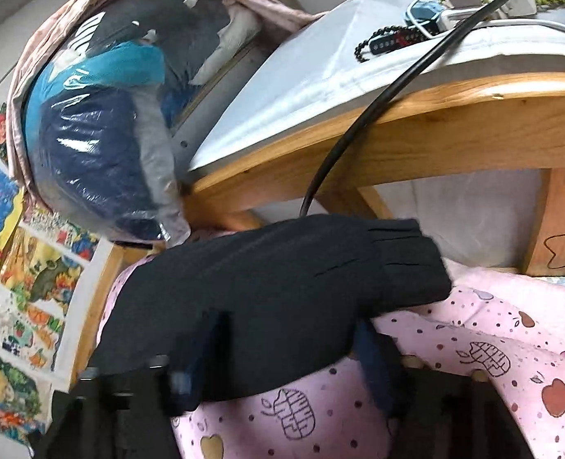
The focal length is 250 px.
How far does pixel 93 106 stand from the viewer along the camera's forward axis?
15.0cm

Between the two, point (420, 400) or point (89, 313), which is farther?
point (89, 313)

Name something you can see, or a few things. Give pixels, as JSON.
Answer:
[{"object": "dark sleeve", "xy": [281, 281]}, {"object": "pink sheet", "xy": [322, 441]}, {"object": "ribbed cuff", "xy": [408, 266]}, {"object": "black cable", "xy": [372, 115]}]

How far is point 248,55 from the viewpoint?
0.352 meters

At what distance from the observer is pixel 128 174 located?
0.176 m

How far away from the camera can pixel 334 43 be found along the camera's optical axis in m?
0.189

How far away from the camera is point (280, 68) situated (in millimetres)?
243

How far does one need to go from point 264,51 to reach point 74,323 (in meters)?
1.057

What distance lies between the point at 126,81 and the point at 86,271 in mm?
888

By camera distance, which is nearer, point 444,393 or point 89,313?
point 444,393

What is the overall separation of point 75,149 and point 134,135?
0.196 feet

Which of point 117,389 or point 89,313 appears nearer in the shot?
point 117,389

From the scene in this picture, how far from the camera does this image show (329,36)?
21.4 cm

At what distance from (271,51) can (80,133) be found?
0.375 meters

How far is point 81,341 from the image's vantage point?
0.652m

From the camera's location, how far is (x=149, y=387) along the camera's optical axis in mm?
59

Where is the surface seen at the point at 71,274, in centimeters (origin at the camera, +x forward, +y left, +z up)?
(69.6, 79.3, -15.2)

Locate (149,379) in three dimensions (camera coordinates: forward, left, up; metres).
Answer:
(0.063, 0.043, -0.047)
